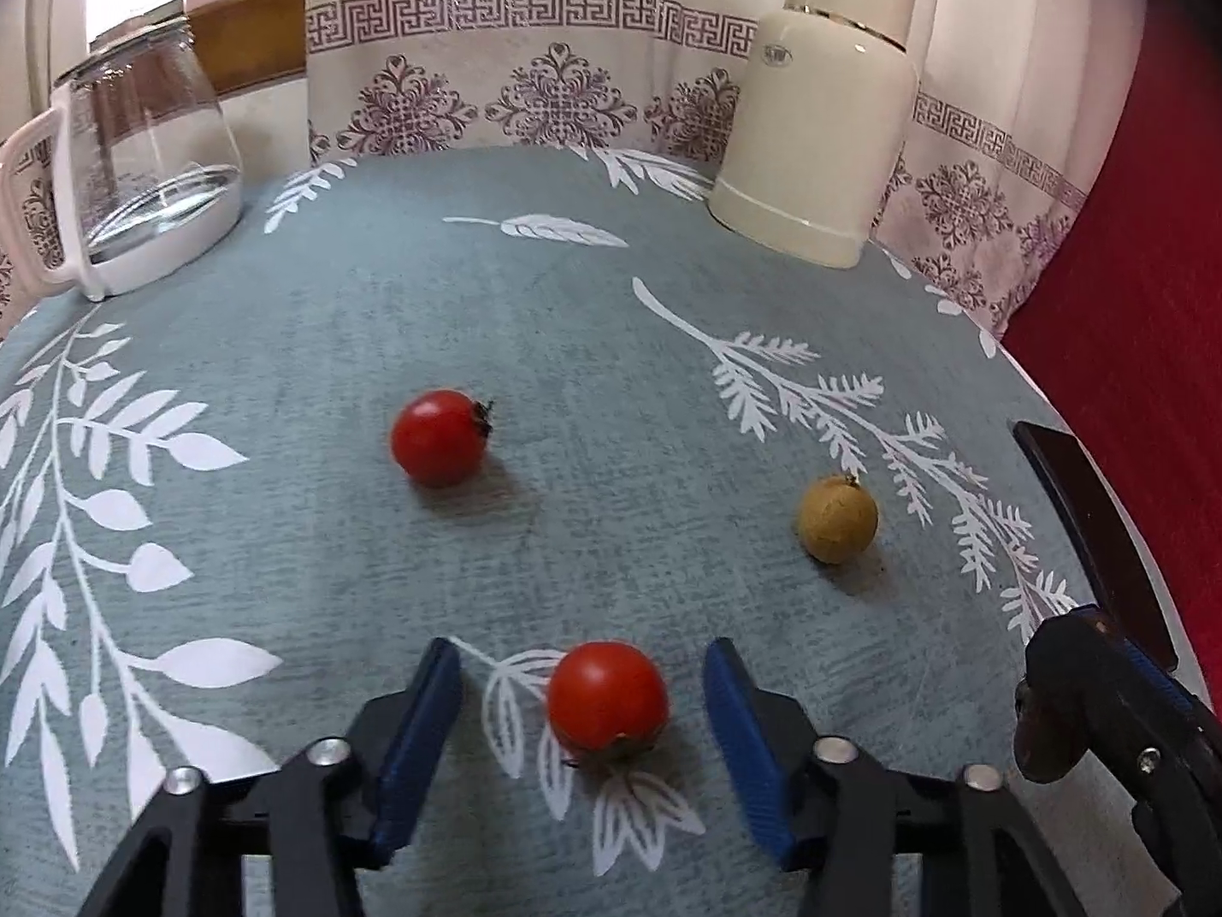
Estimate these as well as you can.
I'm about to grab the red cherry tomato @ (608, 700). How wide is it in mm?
27 mm.

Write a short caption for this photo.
Gripper reaching over small fruits on a table

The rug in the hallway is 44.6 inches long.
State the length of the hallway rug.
44.6 inches

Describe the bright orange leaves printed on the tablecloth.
The leaves printed on the tablecloth are white, not orange.

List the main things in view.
Two red tomatoes, small tan fruit, glass pitcher, cream flask, dark flat bar, patterned curtain, gripper

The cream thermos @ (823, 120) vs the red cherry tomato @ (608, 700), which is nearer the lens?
The red cherry tomato.

